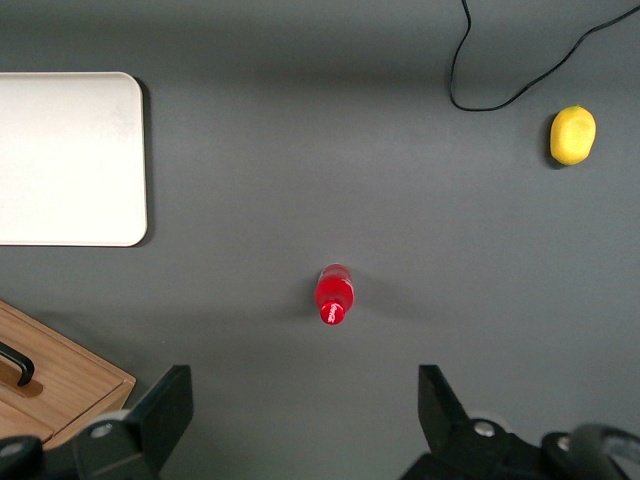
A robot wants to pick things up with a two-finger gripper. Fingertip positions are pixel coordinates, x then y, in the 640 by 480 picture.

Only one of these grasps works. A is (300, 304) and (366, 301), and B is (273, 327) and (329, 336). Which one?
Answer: A

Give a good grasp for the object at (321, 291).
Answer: [[312, 303], [355, 302]]

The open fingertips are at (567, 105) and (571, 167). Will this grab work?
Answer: Yes

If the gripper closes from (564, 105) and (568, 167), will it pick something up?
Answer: Yes

